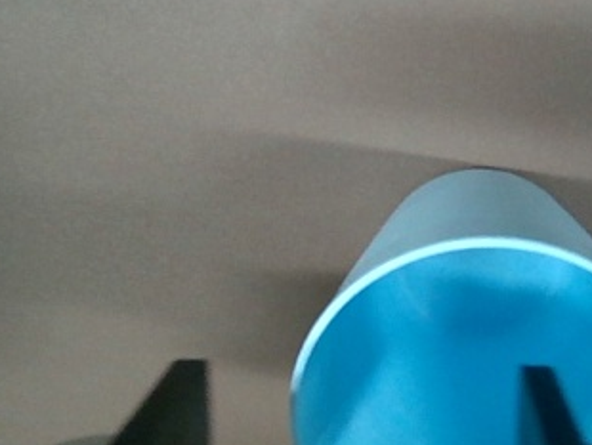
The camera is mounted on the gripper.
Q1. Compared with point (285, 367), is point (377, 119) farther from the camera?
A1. nope

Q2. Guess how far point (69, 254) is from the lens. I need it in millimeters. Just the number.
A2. 243

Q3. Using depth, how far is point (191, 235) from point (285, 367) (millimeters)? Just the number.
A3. 51

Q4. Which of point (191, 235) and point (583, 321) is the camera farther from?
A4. point (191, 235)

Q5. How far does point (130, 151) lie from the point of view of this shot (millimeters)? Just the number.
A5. 227

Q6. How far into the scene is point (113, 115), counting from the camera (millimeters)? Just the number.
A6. 225

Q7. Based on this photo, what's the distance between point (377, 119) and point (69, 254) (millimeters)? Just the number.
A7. 105

